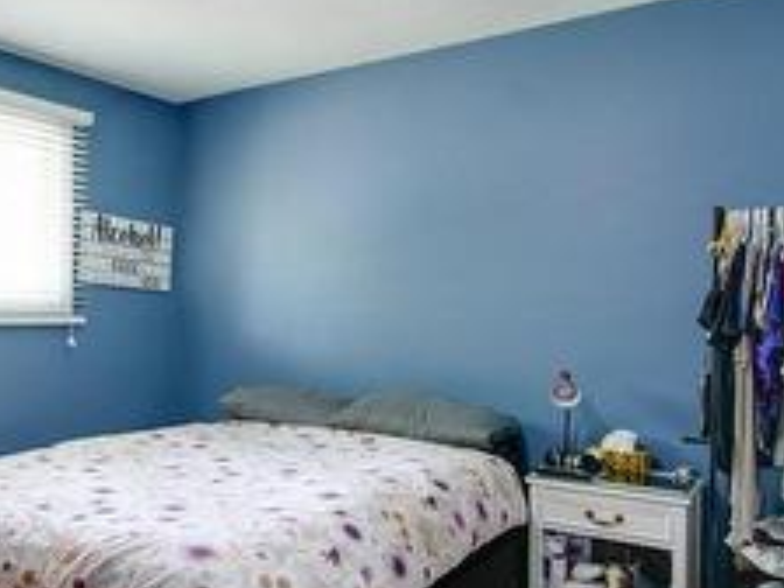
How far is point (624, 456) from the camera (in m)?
2.82
